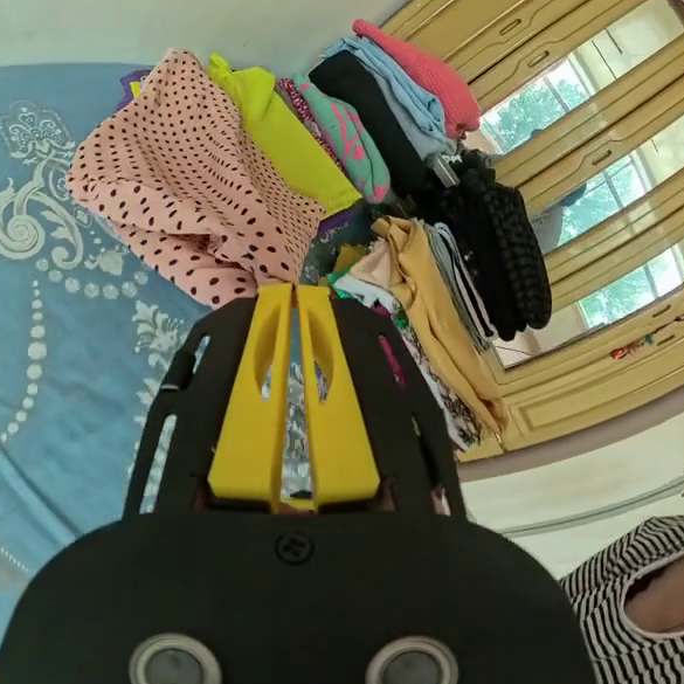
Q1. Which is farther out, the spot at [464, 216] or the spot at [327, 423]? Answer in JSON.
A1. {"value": "spot at [464, 216]"}

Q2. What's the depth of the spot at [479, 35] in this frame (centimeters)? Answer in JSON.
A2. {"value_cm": 81.7}

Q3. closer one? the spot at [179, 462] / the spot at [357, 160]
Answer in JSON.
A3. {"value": "spot at [179, 462]"}

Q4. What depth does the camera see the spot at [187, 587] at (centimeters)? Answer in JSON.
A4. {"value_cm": 4.3}

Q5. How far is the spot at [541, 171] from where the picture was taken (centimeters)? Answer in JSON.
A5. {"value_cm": 104.9}

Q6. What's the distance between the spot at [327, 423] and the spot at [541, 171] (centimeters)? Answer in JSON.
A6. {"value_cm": 141.8}

